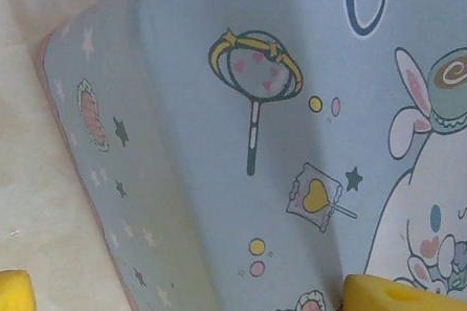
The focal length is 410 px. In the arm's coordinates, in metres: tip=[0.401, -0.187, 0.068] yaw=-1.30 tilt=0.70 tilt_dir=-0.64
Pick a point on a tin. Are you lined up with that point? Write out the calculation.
Tin: at (293, 78)
Going straight down, the gripper lands at: (185, 294)
Gap right in the picture ≈ 0.009 m
Gap up in the picture ≈ 0.047 m
Picture right, in the arm's axes = (cos(yaw), sin(yaw)) = (cos(-1.30), sin(-1.30)) = (0.267, -0.964)
Picture up, in the arm's axes = (-sin(yaw), cos(yaw)) = (0.964, 0.267)
Move = gap right × picture right + gap up × picture up = 0.009 × (0.267, -0.964) + 0.047 × (0.964, 0.267) = (0.048, 0.004) m
Goal = tip + move = (0.401, -0.187) + (0.048, 0.004) = (0.449, -0.183) m
Length of the move = √(0.048² + 0.004²) = 0.048 m
Lined up (within 0.02 m)? 0.048 ≥ 0.02, so no
